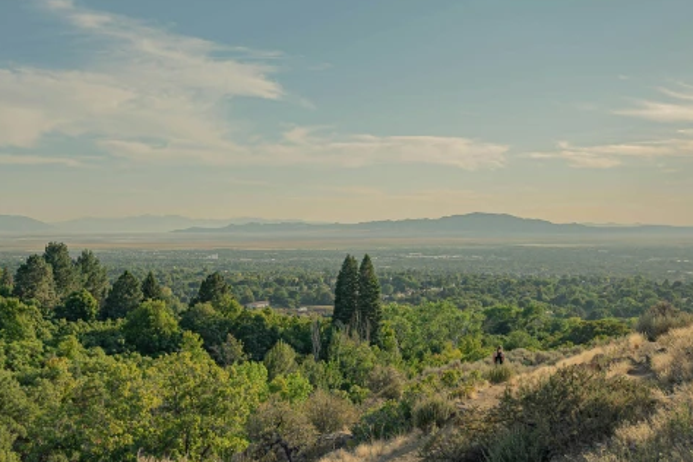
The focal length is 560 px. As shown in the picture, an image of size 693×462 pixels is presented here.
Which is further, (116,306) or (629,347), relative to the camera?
(116,306)

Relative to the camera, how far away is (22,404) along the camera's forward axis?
29.0 metres

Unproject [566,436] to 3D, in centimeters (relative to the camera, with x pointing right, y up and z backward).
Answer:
(375, -359, -1031)

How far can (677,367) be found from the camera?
45.0ft

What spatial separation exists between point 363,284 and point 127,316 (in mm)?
24139

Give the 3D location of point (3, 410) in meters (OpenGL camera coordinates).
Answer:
(-18.63, -9.79, -28.27)

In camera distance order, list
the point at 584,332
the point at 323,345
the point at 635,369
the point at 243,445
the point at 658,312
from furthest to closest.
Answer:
the point at 323,345, the point at 584,332, the point at 658,312, the point at 243,445, the point at 635,369

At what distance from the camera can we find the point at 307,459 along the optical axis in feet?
52.2

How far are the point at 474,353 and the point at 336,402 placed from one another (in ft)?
66.9

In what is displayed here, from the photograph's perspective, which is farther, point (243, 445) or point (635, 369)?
point (243, 445)

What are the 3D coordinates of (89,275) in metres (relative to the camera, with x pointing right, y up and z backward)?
(-35.09, -6.20, -72.51)

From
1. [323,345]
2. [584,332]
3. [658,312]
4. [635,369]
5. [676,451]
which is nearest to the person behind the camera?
[676,451]

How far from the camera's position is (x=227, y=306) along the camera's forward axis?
2317 inches

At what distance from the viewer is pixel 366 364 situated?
44433mm

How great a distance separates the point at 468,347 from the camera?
153ft

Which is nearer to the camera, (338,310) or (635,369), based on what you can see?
(635,369)

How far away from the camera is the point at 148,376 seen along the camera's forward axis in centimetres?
2442

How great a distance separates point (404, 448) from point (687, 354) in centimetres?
721

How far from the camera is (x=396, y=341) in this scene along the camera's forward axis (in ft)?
185

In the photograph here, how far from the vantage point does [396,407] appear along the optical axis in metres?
17.3

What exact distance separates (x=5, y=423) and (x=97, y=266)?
50.4 meters

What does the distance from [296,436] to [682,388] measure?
1063 centimetres

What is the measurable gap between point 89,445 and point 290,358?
83.7 feet
